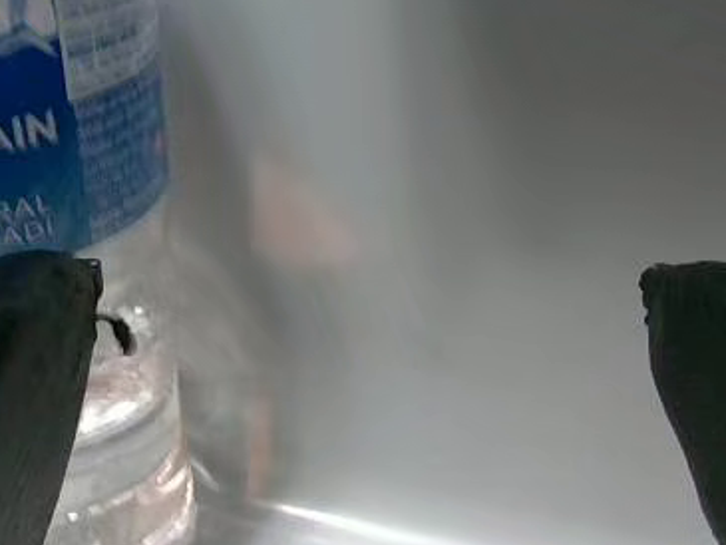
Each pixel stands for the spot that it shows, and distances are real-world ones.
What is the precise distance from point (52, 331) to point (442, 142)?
95mm

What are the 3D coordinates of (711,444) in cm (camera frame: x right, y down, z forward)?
(3.7, 1.8, 8.9)

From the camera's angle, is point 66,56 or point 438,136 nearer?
point 66,56

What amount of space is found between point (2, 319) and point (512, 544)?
143mm

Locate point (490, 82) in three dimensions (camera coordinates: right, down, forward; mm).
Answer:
(24, -36, 150)

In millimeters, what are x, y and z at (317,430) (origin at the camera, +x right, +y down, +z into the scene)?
(-11, 37, 195)

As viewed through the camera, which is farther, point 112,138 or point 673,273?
point 112,138

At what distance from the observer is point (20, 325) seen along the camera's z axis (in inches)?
2.88

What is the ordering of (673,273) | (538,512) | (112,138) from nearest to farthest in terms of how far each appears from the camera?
(673,273), (112,138), (538,512)

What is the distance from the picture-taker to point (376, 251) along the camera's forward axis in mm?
172

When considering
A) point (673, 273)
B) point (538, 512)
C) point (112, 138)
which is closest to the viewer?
point (673, 273)

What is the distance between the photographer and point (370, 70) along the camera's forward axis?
0.153 meters

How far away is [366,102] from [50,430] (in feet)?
0.314

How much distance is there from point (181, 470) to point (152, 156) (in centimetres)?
7.5

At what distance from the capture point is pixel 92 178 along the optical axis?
122 mm

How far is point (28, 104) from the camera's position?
0.356 feet

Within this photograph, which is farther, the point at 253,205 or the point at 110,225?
the point at 253,205

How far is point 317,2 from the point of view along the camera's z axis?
0.487 feet

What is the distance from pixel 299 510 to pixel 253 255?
62 mm

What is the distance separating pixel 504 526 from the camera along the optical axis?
18.8 cm

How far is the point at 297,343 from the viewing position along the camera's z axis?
0.187 meters

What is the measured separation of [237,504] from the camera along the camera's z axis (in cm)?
19.1

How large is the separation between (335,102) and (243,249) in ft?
0.129
